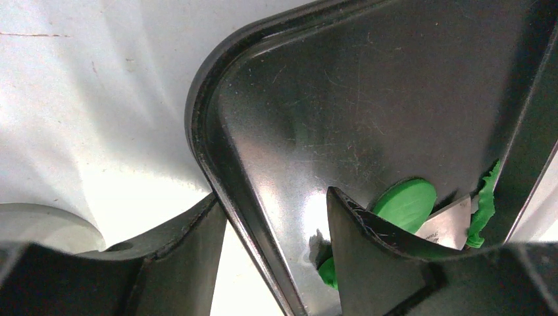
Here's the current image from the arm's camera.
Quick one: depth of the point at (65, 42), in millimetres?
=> 93
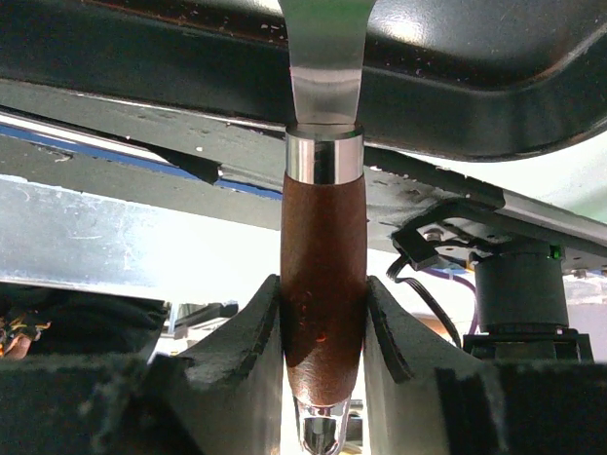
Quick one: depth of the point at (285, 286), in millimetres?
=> 121
